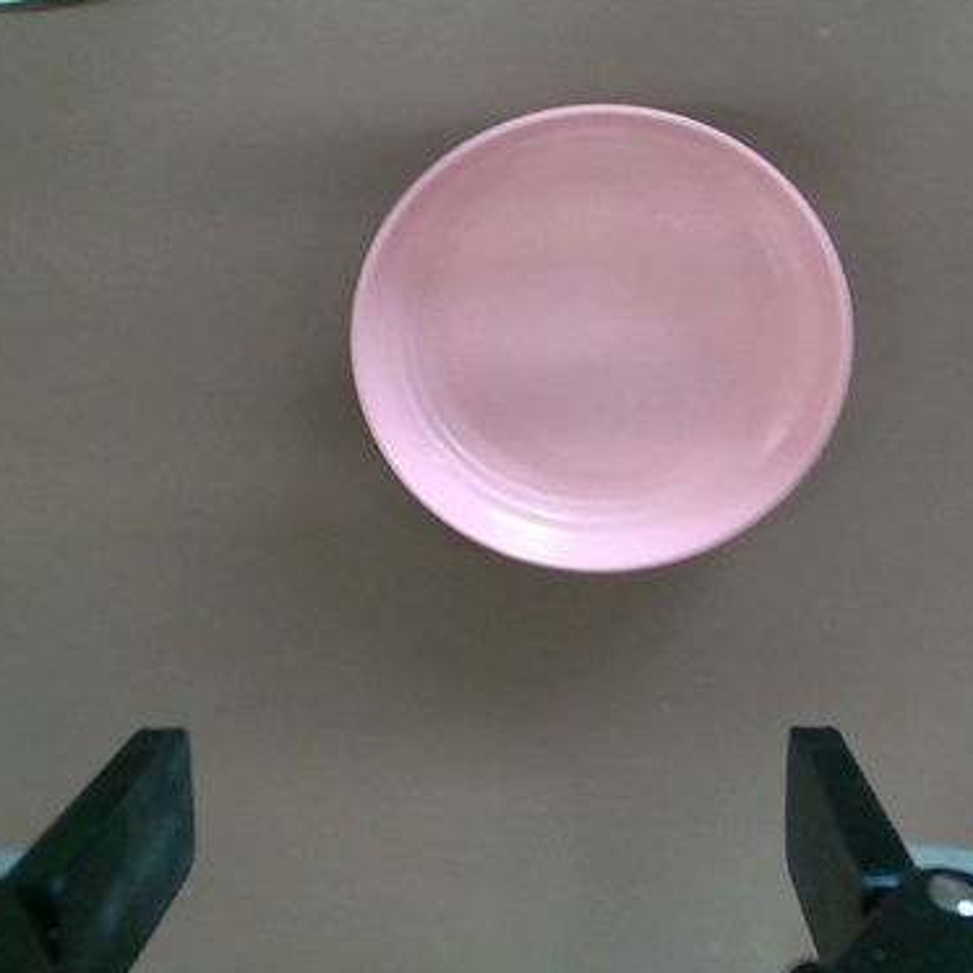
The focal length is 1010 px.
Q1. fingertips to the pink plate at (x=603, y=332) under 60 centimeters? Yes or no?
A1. Yes.

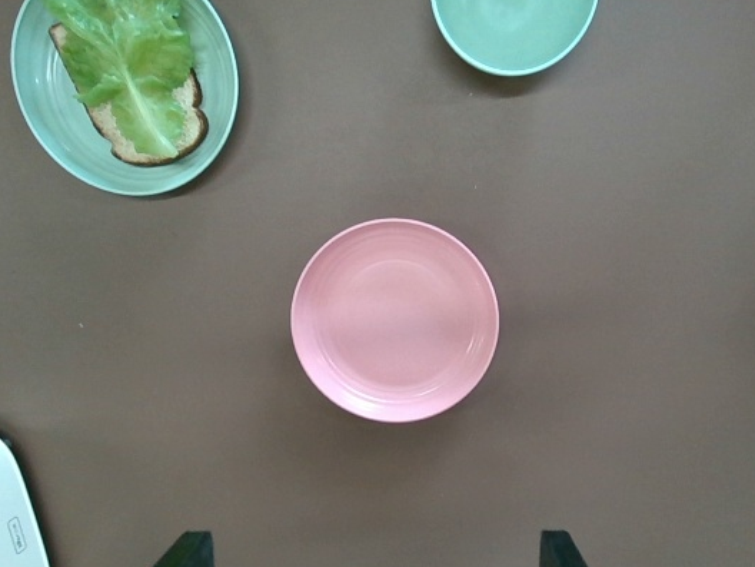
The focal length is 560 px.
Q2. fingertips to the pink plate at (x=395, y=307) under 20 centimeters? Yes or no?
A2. No.

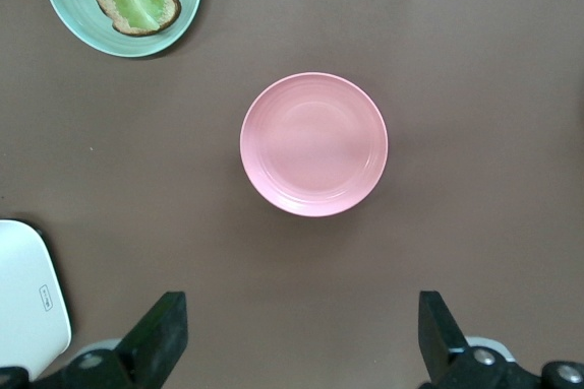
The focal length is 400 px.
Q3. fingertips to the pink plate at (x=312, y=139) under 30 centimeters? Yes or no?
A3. No.

